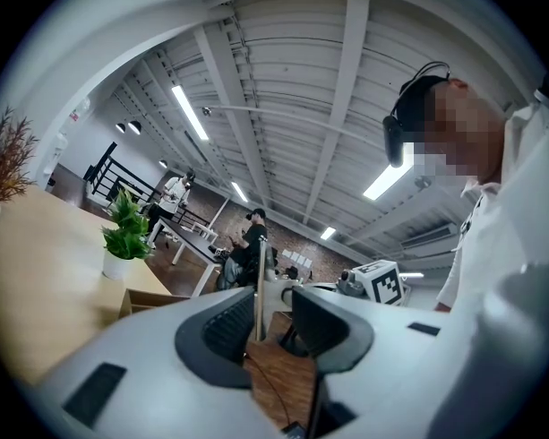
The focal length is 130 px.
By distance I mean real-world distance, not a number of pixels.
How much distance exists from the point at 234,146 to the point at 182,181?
1589mm

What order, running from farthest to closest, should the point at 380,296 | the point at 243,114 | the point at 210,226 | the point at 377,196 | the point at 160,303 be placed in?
1. the point at 210,226
2. the point at 243,114
3. the point at 377,196
4. the point at 160,303
5. the point at 380,296

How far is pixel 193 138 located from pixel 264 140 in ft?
7.07

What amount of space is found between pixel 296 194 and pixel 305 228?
1.43 m

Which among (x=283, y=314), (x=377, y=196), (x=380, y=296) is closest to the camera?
(x=380, y=296)

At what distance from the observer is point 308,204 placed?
341.5cm

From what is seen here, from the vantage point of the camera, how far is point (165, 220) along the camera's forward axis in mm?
1593

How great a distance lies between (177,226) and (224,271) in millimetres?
1057

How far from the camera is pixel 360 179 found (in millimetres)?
2107

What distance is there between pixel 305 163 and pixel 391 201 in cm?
180.6

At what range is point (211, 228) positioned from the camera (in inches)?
183.90

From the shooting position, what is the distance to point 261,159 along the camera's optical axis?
10.149 feet

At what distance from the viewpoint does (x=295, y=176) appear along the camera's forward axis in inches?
121.60

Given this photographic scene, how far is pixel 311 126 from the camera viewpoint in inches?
68.18

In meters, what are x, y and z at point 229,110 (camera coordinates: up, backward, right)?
(1.644, -1.671, -0.678)

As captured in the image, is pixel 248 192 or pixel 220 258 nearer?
pixel 220 258

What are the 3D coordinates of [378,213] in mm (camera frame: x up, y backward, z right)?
(133, -2559, 2298)

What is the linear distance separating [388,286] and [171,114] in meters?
5.09

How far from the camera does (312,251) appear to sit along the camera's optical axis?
449.9cm

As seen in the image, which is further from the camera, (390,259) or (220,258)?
(390,259)

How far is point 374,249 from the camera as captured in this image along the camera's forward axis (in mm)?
3546

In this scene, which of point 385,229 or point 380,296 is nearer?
point 380,296

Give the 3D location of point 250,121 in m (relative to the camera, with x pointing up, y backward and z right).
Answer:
(1.760, -2.104, -0.436)
